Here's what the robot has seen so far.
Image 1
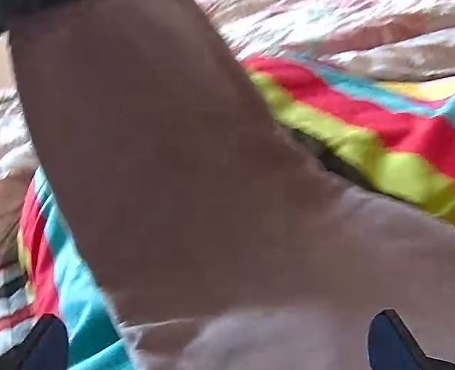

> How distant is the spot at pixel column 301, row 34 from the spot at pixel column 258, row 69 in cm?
61 cm
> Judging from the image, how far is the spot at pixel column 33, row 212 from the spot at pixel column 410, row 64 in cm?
75 cm
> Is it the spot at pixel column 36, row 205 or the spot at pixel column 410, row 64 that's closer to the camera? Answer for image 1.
The spot at pixel column 36, row 205
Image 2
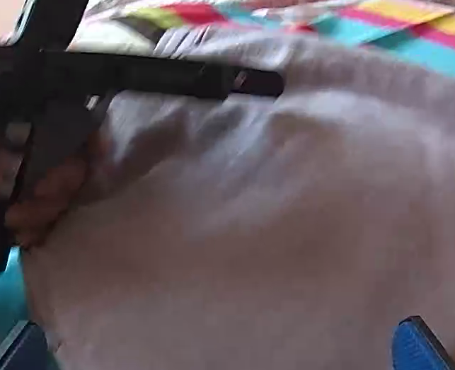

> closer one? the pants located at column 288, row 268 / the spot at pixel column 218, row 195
The pants located at column 288, row 268
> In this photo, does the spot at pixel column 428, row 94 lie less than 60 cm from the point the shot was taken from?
Yes
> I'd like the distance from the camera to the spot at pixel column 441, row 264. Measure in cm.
15 cm
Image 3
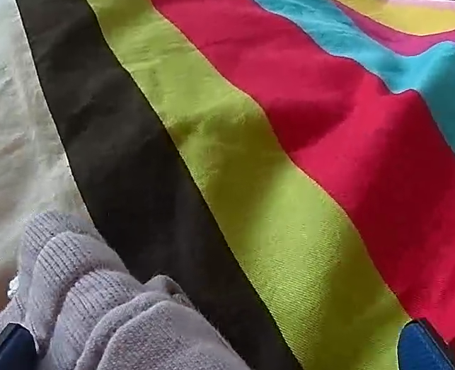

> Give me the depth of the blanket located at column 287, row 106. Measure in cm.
20 cm
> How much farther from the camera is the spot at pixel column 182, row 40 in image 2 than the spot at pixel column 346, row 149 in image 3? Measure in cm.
18 cm
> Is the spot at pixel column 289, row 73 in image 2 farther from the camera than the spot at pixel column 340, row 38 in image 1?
No
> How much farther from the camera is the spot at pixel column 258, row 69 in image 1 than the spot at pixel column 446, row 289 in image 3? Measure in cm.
45 cm
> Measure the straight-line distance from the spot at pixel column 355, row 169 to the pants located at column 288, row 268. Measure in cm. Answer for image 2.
6 cm
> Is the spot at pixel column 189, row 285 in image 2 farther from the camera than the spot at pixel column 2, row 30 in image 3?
No
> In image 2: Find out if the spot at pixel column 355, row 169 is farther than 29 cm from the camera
No
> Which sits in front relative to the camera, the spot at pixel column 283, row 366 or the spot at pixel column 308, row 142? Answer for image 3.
The spot at pixel column 283, row 366
